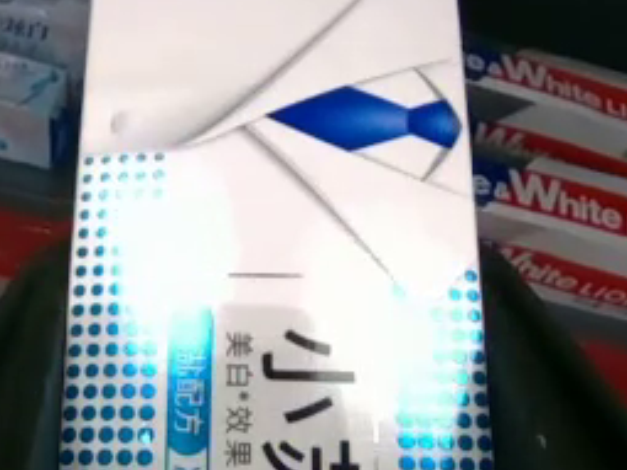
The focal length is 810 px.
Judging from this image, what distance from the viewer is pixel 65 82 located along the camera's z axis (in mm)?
377

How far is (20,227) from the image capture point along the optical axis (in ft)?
1.227

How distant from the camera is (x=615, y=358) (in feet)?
1.394

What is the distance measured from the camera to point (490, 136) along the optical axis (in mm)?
449

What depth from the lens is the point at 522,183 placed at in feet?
1.281

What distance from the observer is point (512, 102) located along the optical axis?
17.07 inches
